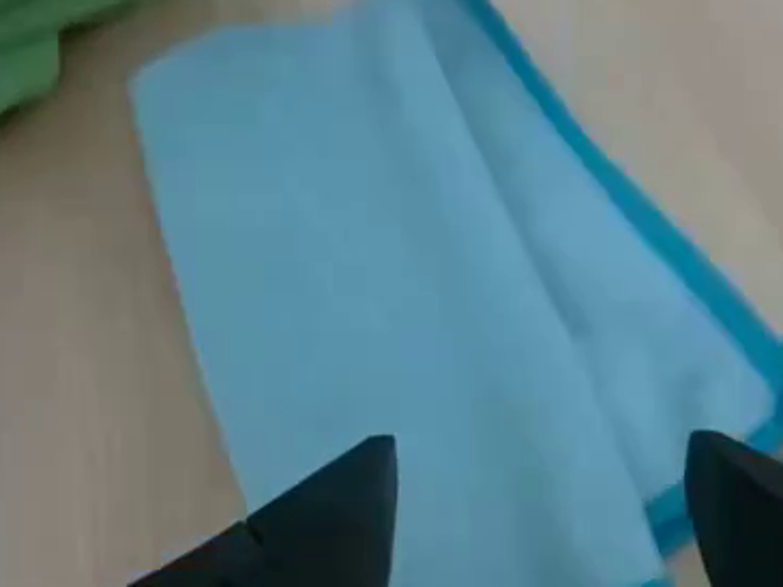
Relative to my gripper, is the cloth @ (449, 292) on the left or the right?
Measured against the claw, the cloth @ (449, 292) lies left.
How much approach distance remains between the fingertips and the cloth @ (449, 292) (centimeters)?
Along the gripper's pointing direction, the cloth @ (449, 292) lies ahead of the fingertips by 8.1cm.
